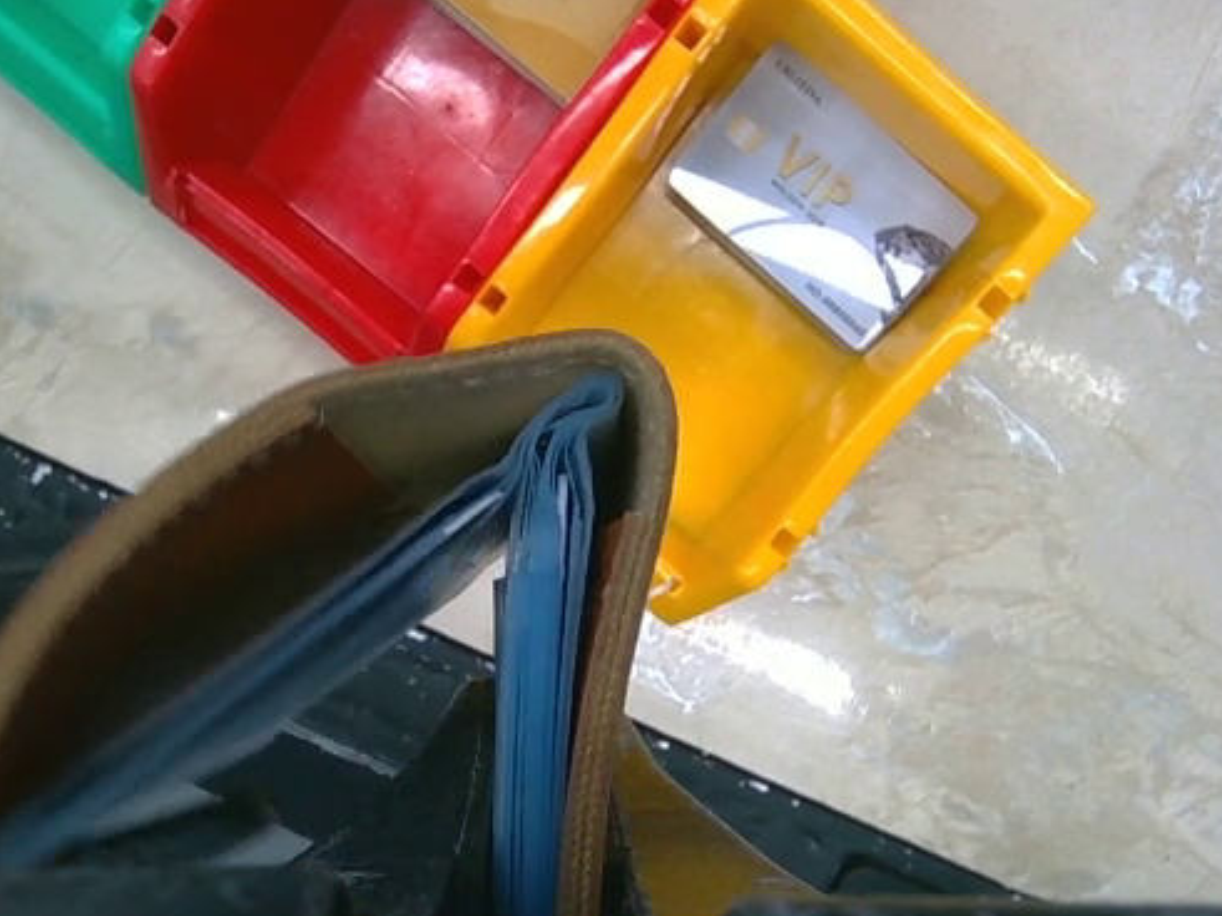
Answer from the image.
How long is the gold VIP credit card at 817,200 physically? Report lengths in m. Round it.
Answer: 0.09 meters.
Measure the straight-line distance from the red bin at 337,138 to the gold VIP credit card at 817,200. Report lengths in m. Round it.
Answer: 0.17 meters.
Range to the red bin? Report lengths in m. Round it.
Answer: 0.35 meters.
